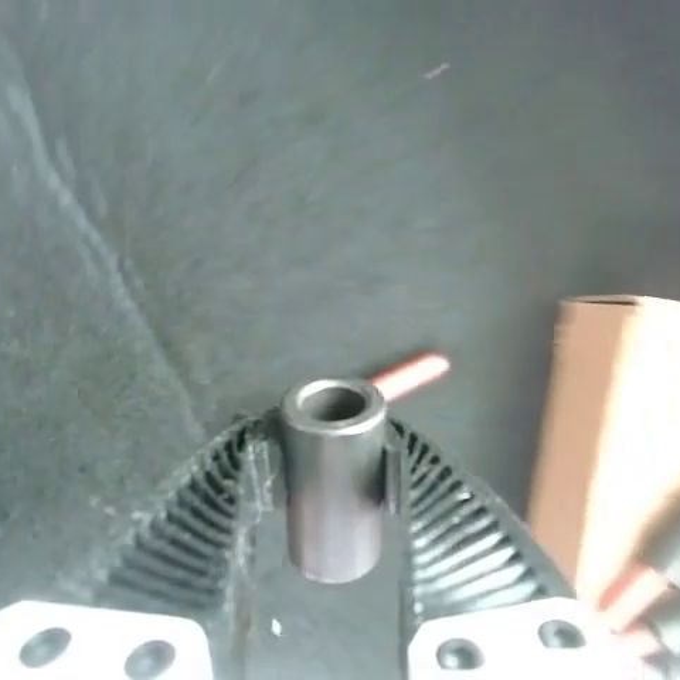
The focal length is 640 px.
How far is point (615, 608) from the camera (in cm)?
26.7
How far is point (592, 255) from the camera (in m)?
0.266
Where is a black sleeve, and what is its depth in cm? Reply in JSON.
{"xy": [333, 489], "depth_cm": 12.0}
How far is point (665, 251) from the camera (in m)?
0.277
